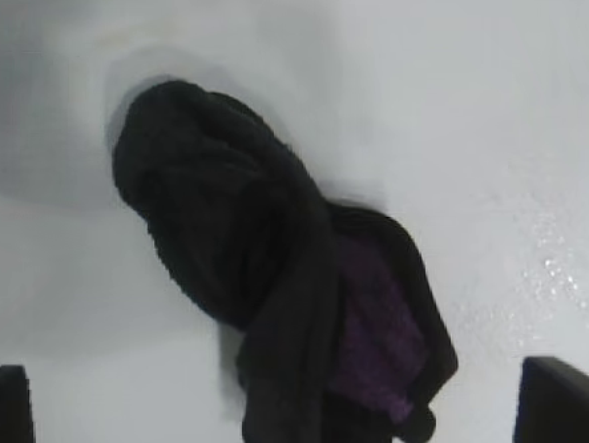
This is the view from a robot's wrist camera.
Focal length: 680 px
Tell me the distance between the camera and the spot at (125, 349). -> About 20.9 cm
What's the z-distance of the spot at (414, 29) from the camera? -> About 21.0 cm
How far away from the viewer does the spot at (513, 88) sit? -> About 20.8 cm
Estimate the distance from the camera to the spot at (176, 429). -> About 20.8 cm
